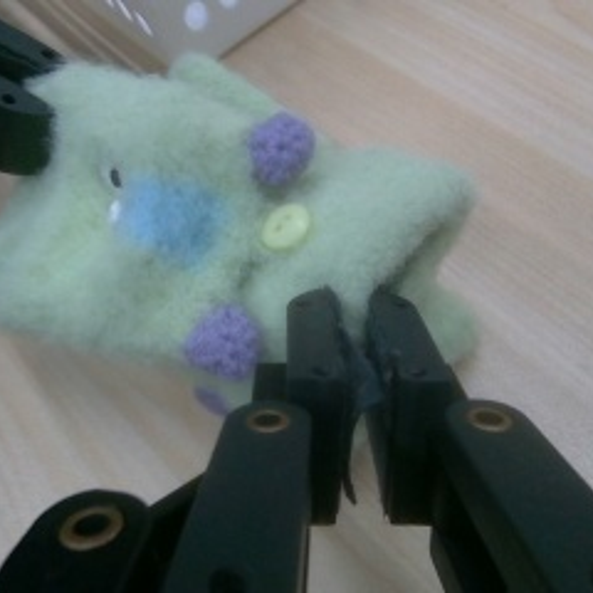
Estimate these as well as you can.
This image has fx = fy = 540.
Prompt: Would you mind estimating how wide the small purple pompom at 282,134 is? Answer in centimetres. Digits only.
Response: 1.2

